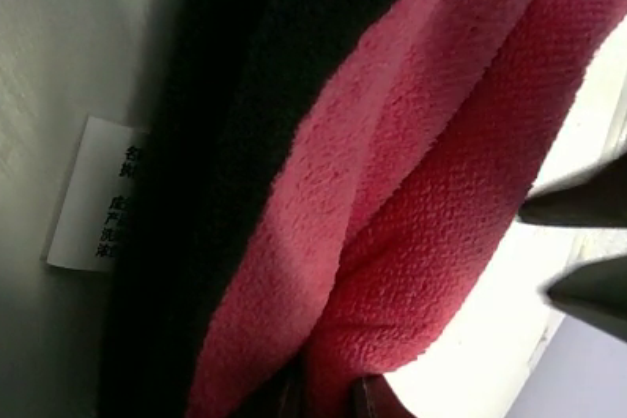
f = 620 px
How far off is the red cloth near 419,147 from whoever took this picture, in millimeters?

118 mm

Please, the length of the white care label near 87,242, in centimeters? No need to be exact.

2 cm

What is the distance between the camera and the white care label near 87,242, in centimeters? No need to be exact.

9 cm

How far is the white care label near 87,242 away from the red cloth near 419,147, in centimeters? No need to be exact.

6 cm

